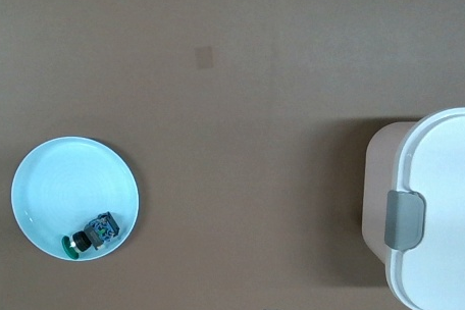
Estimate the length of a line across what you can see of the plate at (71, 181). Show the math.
True size: about 18.2 cm
Edges: (11, 198), (138, 198)
Apparent size = 138 - 11 = 127 px
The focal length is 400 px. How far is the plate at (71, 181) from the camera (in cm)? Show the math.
Distance from the camera = focal length * true size / apparent size = 400 * 18.2 / 127 = 57.3 cm
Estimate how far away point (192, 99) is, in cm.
55.5
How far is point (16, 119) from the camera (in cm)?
56.7
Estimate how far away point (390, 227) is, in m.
0.438
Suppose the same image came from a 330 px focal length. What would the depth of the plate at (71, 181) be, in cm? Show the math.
Distance from the camera = focal length * true size / apparent size = 330 * 18.2 / 127 = 47.3 cm
